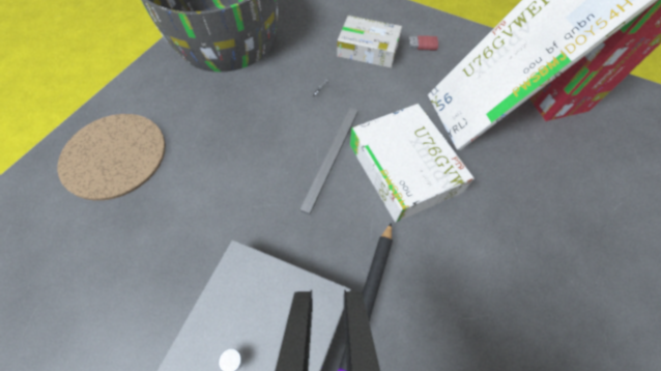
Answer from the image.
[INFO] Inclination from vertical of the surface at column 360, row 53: 0 deg
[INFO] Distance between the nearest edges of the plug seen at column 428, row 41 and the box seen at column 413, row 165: 10.3 centimetres
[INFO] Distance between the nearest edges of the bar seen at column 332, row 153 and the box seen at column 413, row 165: 0.7 centimetres
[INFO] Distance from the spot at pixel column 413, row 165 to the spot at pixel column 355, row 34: 17.3 centimetres
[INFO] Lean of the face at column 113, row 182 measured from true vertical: 90 deg
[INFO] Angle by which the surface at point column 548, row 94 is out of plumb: 0 deg
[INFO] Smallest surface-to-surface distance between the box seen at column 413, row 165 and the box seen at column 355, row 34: 7.6 centimetres
